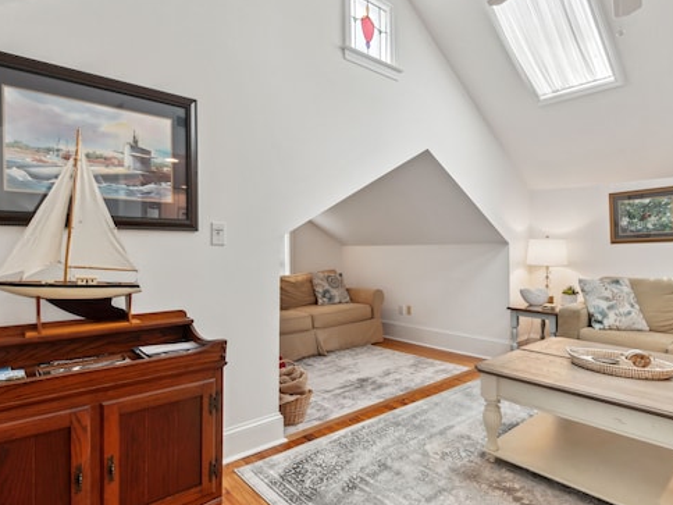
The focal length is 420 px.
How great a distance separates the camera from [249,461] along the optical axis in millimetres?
2312

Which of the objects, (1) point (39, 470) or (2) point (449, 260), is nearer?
(1) point (39, 470)

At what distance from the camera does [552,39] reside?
125 inches

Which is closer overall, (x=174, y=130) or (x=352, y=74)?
(x=174, y=130)

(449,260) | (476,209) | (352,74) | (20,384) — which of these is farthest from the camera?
(449,260)

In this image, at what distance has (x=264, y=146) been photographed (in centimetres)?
246

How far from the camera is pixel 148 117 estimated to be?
2071 millimetres

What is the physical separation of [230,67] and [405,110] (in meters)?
1.44

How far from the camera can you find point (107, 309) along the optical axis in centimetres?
186

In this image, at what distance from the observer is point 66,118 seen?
1.85 meters

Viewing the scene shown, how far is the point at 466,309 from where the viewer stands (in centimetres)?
449

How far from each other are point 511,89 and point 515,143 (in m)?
0.65

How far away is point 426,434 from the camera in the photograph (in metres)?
2.51

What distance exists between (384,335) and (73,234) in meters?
4.20

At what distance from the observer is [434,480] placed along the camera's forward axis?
6.64 ft

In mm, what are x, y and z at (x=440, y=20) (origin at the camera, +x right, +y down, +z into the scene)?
(849, -1884, 3367)

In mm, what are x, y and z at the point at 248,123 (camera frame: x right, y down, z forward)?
(-484, -723, 2407)

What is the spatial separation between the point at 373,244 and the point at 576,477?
391 cm

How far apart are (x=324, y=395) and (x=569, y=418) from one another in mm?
1862

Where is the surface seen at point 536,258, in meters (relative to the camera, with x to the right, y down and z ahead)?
(1.97, 0.05, 3.98)

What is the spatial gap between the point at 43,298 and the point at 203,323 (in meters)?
0.73

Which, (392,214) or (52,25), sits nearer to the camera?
(52,25)

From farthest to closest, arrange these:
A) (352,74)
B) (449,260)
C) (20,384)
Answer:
(449,260) → (352,74) → (20,384)
